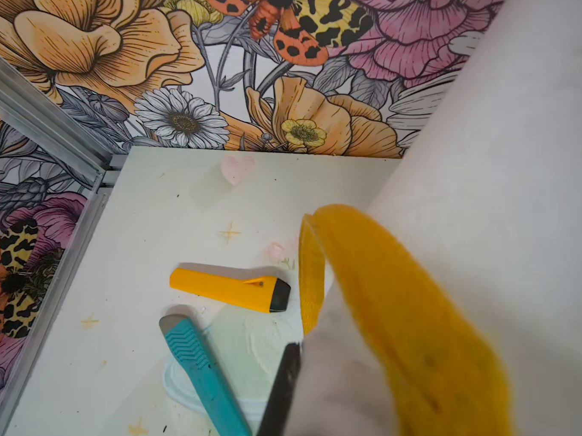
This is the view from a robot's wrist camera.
- Give me the range from the camera to the spot at (165, 124). Report lengths in mm. Answer in JSON.
- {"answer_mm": 402}
- camera to the orange knife at (227, 290) distance pls
Report lengths in mm. Answer in JSON.
- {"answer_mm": 346}
- Is the teal knife at (205, 384) less than 500 mm away from where the picture was taken? Answer in JSON.
- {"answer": true}
- Please tell me the depth of the spot at (66, 308) as seen from the camera. Report lengths in mm. Answer in JSON.
- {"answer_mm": 390}
- Say the depth of the spot at (300, 385). Report lengths in mm. Answer in JSON.
- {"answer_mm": 77}
- distance camera the spot at (304, 344)
Report lengths in mm. Answer in JSON.
- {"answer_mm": 92}
